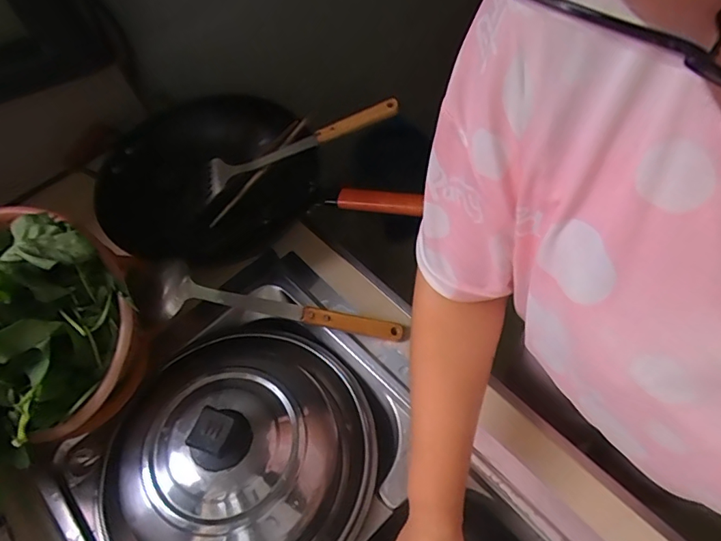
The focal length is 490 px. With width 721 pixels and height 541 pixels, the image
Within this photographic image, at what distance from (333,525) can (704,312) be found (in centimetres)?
44.6

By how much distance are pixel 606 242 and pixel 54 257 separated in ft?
1.62

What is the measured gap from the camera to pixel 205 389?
0.56 metres

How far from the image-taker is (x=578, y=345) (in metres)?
0.34

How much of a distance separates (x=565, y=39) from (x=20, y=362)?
1.751 ft

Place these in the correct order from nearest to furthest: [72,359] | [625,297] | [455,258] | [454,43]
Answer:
[625,297]
[455,258]
[72,359]
[454,43]

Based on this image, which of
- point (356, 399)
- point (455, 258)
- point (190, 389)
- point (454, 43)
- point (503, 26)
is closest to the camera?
point (503, 26)

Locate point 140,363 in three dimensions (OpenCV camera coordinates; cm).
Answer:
(-26.5, 11.3, 58.7)

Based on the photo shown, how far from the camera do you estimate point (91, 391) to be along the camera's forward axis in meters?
0.51

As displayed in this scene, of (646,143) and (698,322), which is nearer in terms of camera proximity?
(646,143)

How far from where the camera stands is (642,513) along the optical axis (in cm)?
54.4

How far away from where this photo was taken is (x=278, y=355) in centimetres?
63.3

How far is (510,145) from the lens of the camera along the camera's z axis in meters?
0.29

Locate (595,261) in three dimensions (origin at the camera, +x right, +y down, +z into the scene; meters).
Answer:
(0.138, -0.005, 0.284)

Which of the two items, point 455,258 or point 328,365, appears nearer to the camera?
point 455,258

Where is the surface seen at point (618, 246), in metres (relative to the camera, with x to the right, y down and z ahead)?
(0.143, -0.013, 0.270)

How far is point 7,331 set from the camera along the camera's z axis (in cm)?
46.5

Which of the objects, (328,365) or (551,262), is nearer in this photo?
(551,262)

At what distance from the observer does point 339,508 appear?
1.823 feet

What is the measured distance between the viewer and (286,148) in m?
0.72

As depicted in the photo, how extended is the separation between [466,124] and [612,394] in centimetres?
21.0

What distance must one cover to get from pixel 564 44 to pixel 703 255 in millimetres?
124

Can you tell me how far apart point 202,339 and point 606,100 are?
564 mm
